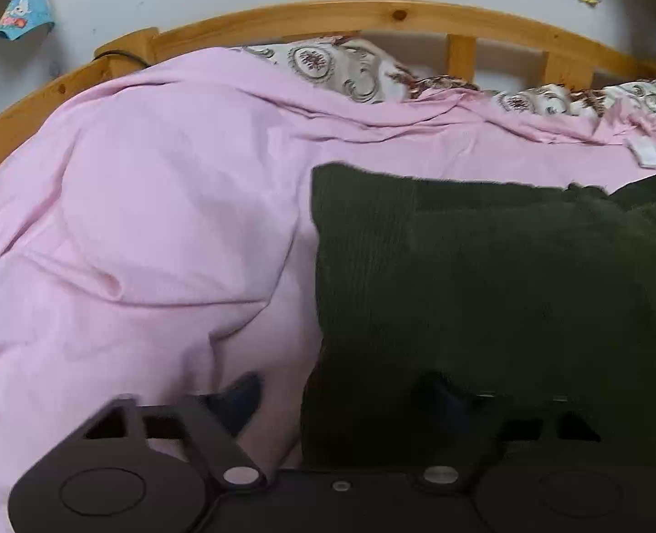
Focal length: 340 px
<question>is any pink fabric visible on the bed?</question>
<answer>Yes, there's pink fabric.</answer>
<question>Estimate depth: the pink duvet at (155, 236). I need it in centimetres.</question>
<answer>18.2</answer>
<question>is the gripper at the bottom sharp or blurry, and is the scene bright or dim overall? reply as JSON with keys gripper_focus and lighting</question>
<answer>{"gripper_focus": "blurry", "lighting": "dim"}</answer>
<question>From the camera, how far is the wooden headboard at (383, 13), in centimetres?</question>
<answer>40.6</answer>
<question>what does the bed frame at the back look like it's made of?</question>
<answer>It looks like it's made of light, varnished wood.</answer>
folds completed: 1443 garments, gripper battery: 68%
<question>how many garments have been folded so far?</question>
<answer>1443 garments have been folded so far.</answer>
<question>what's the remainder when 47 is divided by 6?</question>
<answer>The remainder is 5, since 6 times 7 is 42.</answer>
